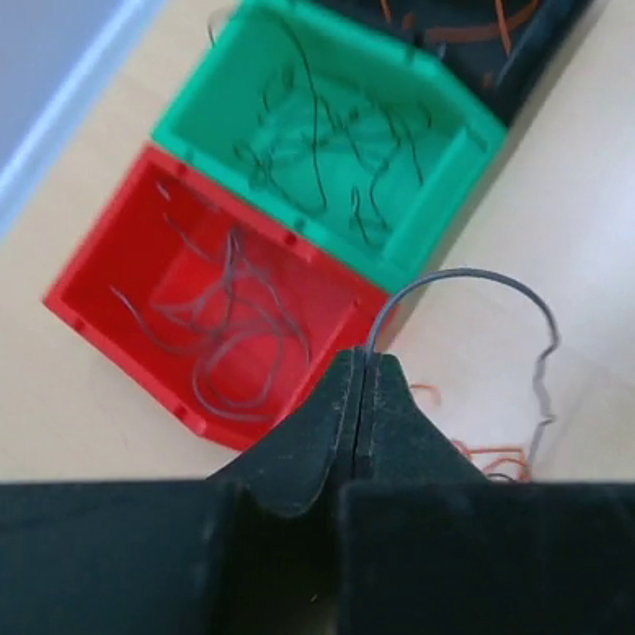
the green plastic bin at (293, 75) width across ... 12.1 cm
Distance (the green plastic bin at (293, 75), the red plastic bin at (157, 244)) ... 14.8 cm
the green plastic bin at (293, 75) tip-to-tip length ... 18.3 cm
